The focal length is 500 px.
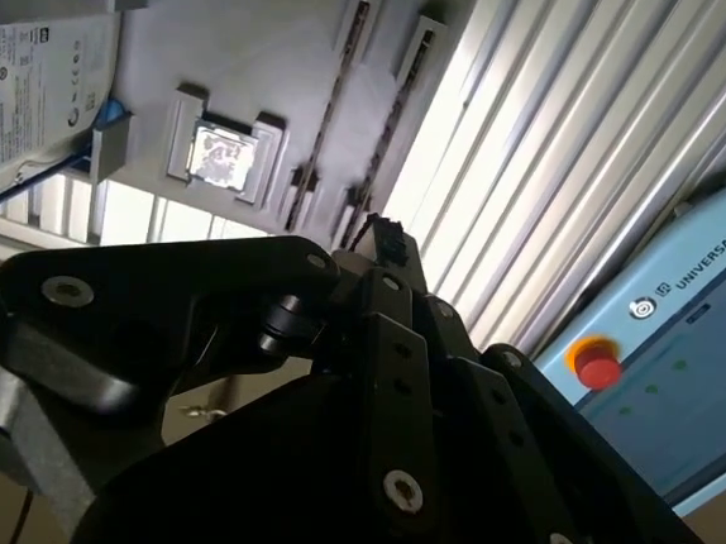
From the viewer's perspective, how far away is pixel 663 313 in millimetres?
331

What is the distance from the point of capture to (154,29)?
0.897 feet

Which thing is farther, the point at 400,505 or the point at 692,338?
the point at 692,338

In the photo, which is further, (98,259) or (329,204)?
(329,204)

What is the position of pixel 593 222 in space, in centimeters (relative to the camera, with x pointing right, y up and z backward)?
(15.6, 3.4, -33.5)

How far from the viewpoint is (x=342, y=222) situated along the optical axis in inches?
12.39

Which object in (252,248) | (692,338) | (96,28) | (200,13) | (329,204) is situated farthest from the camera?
(692,338)

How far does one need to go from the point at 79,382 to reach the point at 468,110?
0.28m

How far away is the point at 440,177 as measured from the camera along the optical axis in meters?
0.32

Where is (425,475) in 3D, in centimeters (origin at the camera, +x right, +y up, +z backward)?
(0.8, -2.7, -6.7)

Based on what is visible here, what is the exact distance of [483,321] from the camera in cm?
38.1

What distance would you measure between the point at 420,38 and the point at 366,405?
0.23m

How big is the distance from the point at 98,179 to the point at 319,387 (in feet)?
0.82

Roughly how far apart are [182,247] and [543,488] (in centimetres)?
7.3

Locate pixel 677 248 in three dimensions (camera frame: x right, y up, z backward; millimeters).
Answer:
(197, 15, -308)

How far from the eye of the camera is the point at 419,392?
8.3 centimetres

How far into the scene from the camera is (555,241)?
34.3 centimetres

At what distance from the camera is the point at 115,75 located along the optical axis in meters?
0.29

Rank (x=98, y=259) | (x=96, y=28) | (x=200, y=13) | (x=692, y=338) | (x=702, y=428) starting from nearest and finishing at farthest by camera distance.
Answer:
1. (x=98, y=259)
2. (x=96, y=28)
3. (x=200, y=13)
4. (x=692, y=338)
5. (x=702, y=428)

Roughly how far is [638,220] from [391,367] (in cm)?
31.2

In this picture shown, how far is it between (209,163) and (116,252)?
23.0 centimetres

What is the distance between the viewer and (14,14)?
190 mm

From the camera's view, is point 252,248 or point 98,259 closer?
point 98,259
